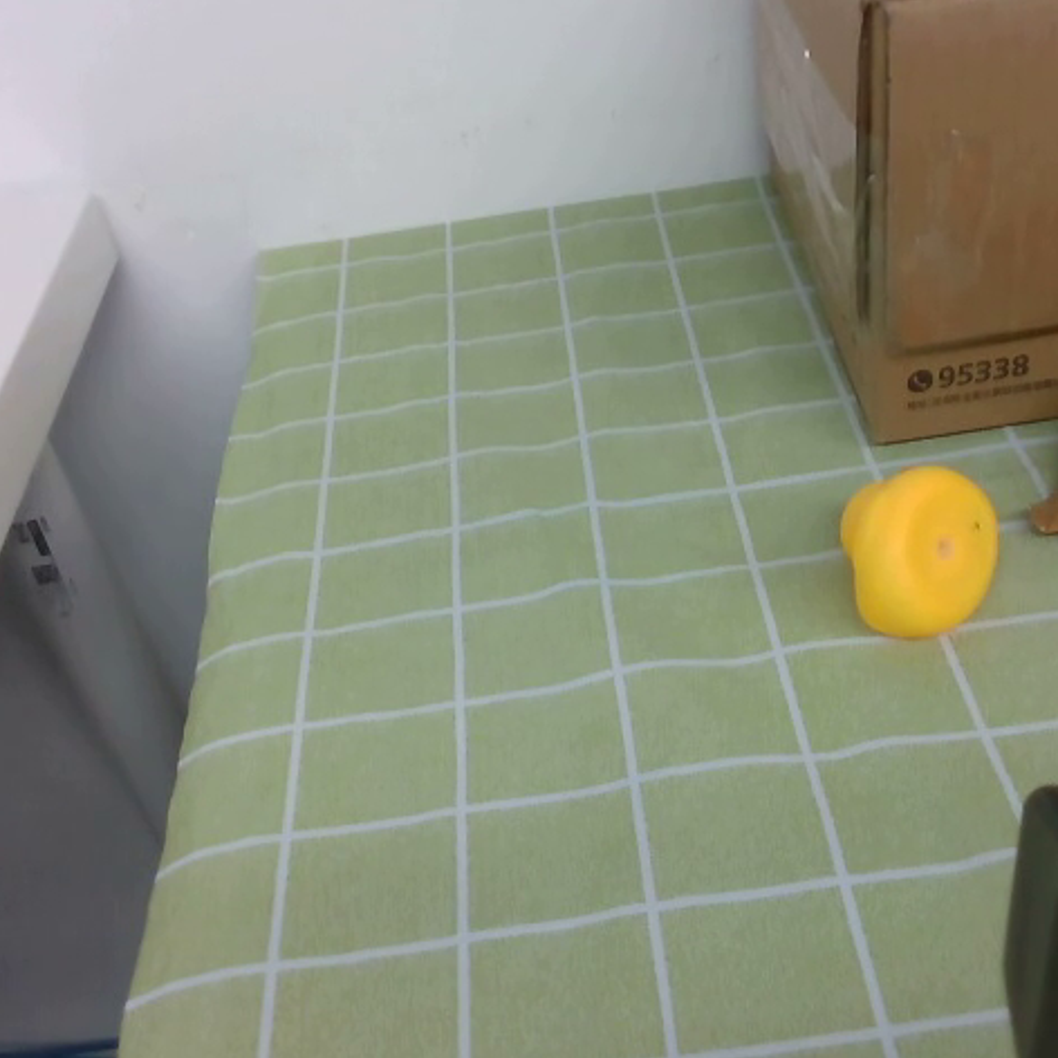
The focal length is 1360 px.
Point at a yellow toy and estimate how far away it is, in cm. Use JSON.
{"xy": [922, 550], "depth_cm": 36.8}
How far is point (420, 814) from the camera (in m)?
0.347
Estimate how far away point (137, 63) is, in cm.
56.6
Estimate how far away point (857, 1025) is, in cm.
28.9
